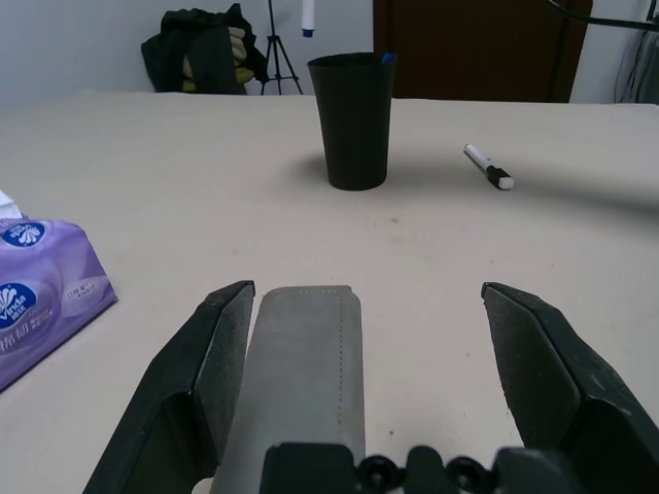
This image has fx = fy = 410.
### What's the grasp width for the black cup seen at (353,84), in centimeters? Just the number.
6.3

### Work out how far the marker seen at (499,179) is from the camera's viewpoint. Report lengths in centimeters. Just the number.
37.0

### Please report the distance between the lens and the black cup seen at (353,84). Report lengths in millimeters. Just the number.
331

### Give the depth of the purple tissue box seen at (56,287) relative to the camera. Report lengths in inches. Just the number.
9.2

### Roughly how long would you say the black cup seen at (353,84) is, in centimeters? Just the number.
13.2

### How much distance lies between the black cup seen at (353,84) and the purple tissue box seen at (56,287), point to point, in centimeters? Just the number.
25.7

